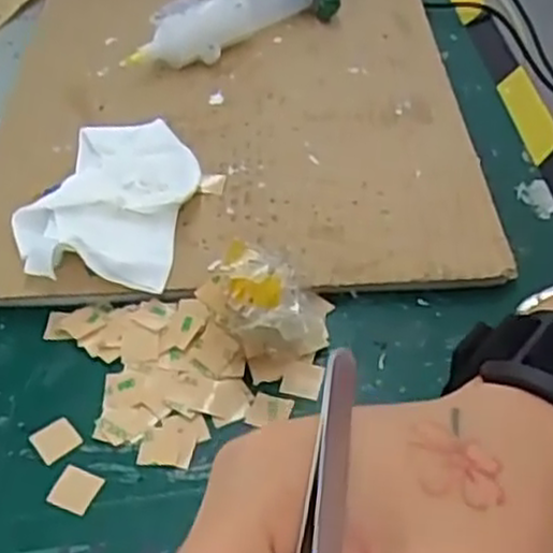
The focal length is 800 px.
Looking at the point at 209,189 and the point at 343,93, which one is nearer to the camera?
the point at 209,189

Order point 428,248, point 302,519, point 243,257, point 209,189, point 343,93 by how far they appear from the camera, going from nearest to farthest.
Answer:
point 302,519
point 243,257
point 428,248
point 209,189
point 343,93

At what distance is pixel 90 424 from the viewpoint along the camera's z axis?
0.303 meters

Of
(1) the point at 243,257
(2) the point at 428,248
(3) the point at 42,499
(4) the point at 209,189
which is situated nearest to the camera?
(3) the point at 42,499

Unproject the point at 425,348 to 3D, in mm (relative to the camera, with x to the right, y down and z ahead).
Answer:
(60, 29, 324)

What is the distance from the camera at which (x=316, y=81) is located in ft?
1.449

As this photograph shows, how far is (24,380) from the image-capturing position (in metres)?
0.320

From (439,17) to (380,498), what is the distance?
416 millimetres

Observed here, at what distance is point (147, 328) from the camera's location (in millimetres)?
332

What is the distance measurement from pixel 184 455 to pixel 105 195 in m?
0.135

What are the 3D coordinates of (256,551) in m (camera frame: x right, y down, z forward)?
(-0.004, 0.057, 0.166)

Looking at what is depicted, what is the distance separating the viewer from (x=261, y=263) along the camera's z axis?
30.7cm

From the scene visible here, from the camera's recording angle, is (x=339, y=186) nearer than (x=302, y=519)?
No

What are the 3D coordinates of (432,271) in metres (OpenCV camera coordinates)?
(0.066, -0.002, 0.341)

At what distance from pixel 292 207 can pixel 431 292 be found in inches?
3.01

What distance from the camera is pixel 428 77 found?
458mm

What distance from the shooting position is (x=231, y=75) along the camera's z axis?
46.1cm

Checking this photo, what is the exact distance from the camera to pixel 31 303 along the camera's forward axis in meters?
0.345

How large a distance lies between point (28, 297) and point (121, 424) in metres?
0.078

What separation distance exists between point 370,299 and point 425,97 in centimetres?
15.0

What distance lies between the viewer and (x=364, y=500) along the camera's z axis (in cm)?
17.8

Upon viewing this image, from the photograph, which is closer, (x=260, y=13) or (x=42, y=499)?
(x=42, y=499)

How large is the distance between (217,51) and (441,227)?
0.187 meters
